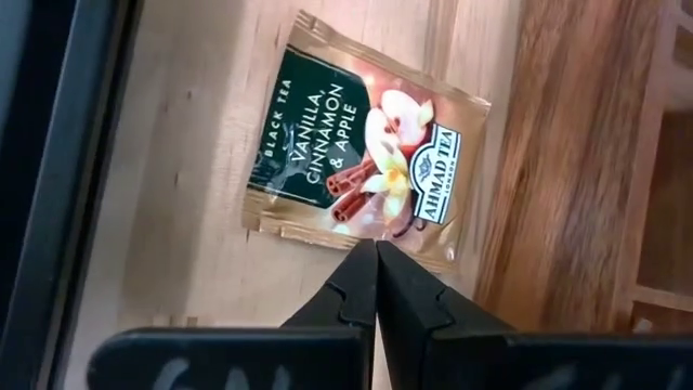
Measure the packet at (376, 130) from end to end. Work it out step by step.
Physical size ≈ 6.3 cm
Opposite edges: (346, 247), (394, 61)
Apparent size = √((394 − 346)² + (247 − 61)²) = 192 px
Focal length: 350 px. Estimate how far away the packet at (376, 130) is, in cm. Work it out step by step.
Distance from the camera = focal length × physical size ÷ apparent size = 350 × 6.3 ÷ 192 = 11.5 cm
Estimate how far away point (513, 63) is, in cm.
13.4
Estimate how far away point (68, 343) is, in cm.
8.3
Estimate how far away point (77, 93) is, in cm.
6.9
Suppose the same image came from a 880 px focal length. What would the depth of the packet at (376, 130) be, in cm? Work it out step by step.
Distance from the camera = focal length × physical size ÷ apparent size = 880 × 6.3 ÷ 192 = 28.9 cm
